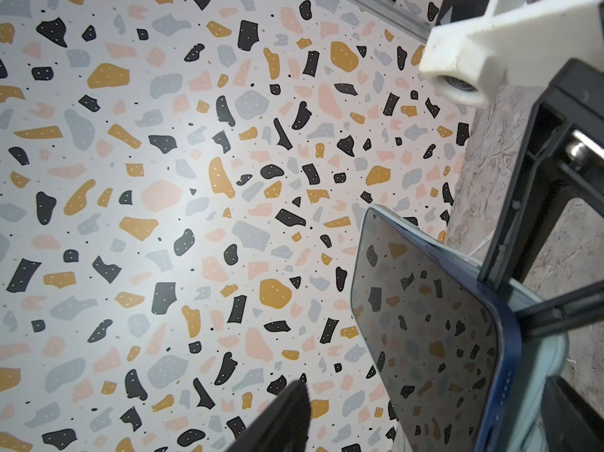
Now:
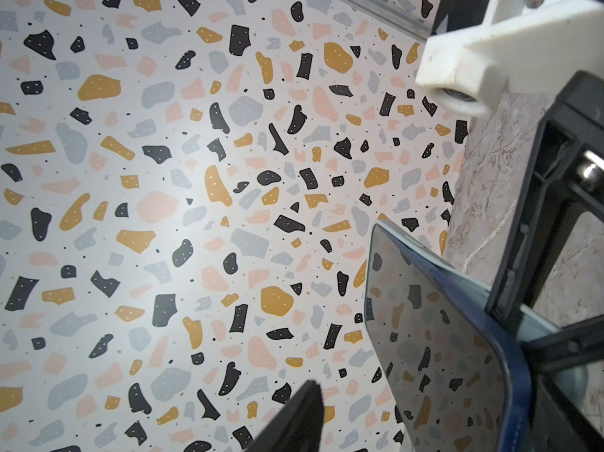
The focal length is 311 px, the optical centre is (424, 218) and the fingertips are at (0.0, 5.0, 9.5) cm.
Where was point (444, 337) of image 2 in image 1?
[437, 312]
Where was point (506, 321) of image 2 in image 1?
[496, 290]
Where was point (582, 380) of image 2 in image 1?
[567, 348]
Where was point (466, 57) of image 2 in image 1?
[468, 46]
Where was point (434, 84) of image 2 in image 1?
[436, 71]
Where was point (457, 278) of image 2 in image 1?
[451, 255]
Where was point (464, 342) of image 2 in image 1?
[457, 313]
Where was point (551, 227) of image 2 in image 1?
[541, 206]
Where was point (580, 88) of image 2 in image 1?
[571, 73]
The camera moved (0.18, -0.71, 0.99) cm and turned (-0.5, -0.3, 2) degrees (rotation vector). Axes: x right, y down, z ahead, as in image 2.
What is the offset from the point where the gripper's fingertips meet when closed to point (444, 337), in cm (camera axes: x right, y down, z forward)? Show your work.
Match in image 1: (437, 312)
Lens distortion: small
Without the rotation = (437, 312) rotated by (0.5, 0.3, -2) degrees = (442, 309)
Parallax in y = 309 − 337 = -28 px
Pixels from centre = 309 − 218 = 91 px
Depth = (focal length × move down − pixels from centre × move ahead) ÷ parallax = (311 × (-0.71) − 91 × 0.99) ÷ (-28) = (-220.81 − 90.09) ÷ (-28) = -310.9 ÷ (-28) = 11.1 cm
Right of the camera ≈ 0.7 cm
Down from the camera ≈ 4.0 cm
Offset = (right, down, depth) − fingertips = (0.7, 4.0, 11.1) − (0.0, 5.0, 9.5) = (0.7, -1.0, 1.6) cm
Is that point where the fingertips would close? no
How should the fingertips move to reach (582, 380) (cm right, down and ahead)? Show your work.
Match in image 1: (567, 348)
Lens distortion: small
Without the rotation = (567, 348) rotated by (0.5, 0.3, -2) degrees = (573, 340)
Parallax in y = 340 − 380 = -40 px
Pixels from centre = 340 − 218 = 122 px
Depth = (focal length × move down − pixels from centre × move ahead) ÷ parallax = (311 × (-0.71) − 122 × 0.99) ÷ (-40) = (-220.81 − 120.78) ÷ (-40) = -341.59 ÷ (-40) = 8.5 cm
Right of the camera ≈ 4.4 cm
Down from the camera ≈ 4.2 cm
Offset = (right, down, depth) − fingertips = (4.4, 4.2, 8.5) − (0.0, 5.0, 9.5) = (4.4, -0.8, -1.0) cm
Is that point where the fingertips would close? maybe
